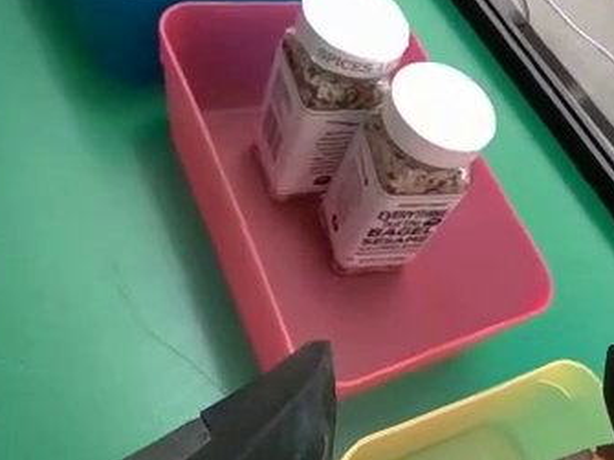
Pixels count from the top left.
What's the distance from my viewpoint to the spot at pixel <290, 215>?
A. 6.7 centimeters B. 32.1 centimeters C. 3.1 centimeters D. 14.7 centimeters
B
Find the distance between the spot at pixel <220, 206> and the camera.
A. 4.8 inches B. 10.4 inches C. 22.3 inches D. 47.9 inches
B
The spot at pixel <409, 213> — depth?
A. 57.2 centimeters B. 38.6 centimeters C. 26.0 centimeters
C
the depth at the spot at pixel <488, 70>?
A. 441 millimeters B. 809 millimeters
A
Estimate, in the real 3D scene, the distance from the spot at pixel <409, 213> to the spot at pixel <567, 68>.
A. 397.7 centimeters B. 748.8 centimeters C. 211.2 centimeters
C
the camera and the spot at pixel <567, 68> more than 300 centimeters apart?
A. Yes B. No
B
